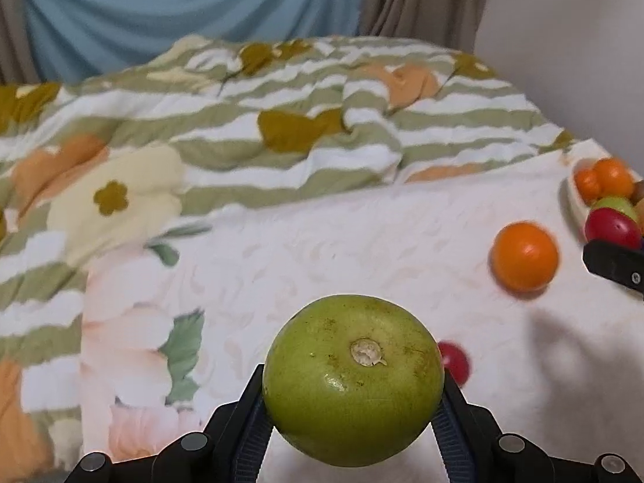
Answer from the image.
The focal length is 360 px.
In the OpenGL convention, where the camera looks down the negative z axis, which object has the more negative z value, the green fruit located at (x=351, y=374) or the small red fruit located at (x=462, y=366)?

The small red fruit.

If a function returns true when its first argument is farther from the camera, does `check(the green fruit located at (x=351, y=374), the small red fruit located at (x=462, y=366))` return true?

No.

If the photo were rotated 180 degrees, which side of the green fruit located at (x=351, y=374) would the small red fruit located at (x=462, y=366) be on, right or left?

Left.

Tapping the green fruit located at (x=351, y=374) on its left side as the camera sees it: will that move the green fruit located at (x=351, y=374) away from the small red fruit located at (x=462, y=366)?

No.

